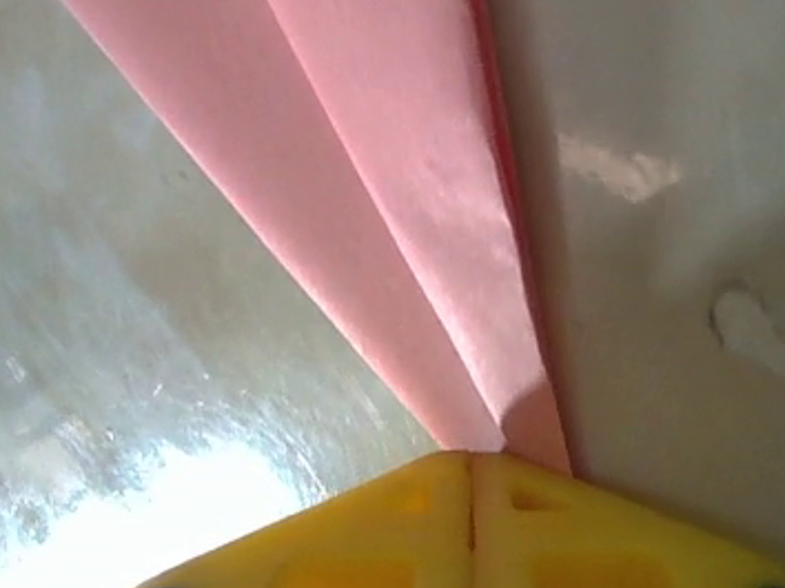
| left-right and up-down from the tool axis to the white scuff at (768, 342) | right by 2.3cm, up by 3.1cm |
